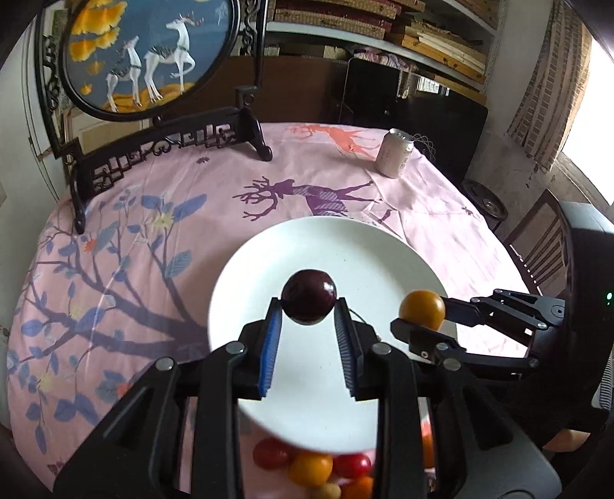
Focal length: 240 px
nearer to lens (pixel <413, 108> / the plate at <245, 268>): the plate at <245, 268>
pixel <265, 214> depth value: 319 millimeters
pixel <141, 369> distance from viewpoint: 165 millimeters
